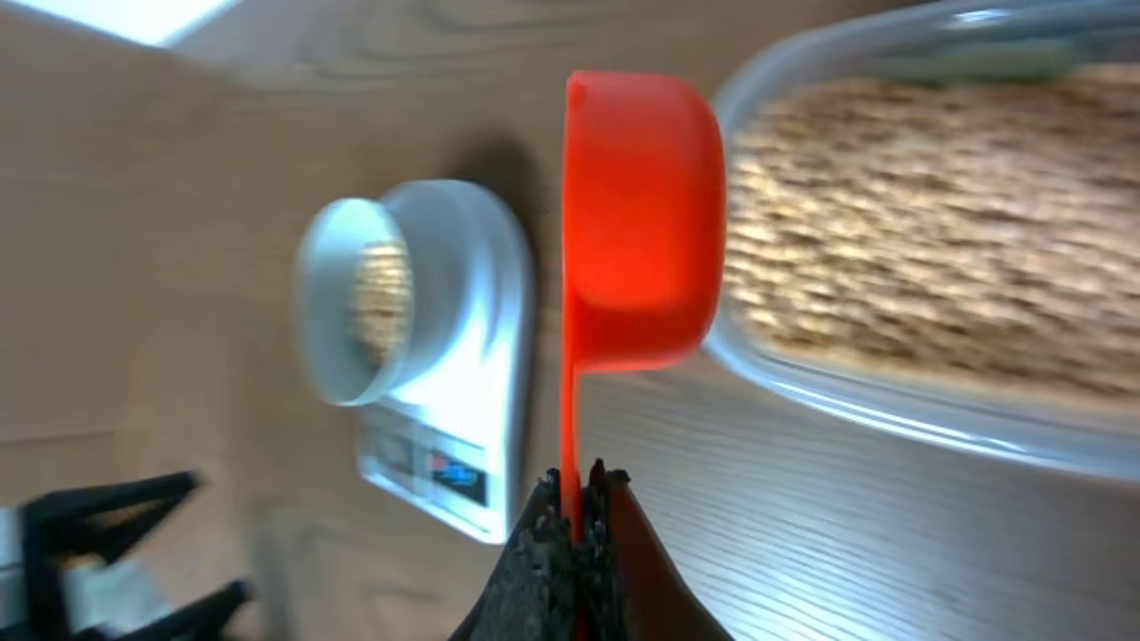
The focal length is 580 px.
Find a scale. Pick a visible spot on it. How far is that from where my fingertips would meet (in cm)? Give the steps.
Where the fingertips would meet: at (563, 529), depth ≈ 9.5 cm
Scale: at (440, 403), depth ≈ 36.6 cm
Forward = object depth - fingertip depth = 36.6 - 9.5 = 27.1 cm
Right of the fingertips ≈ -7.8 cm
Down from the fingertips ≈ 2.0 cm
Distance = √(forward² + right² + down²) = √(27.1² + (-7.8)² + 2.0²) = 28.3 cm
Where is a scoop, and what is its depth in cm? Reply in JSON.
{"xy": [643, 162], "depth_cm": 9.3}
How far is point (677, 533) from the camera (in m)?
0.29
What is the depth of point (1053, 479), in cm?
19.6
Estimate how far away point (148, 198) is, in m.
0.85
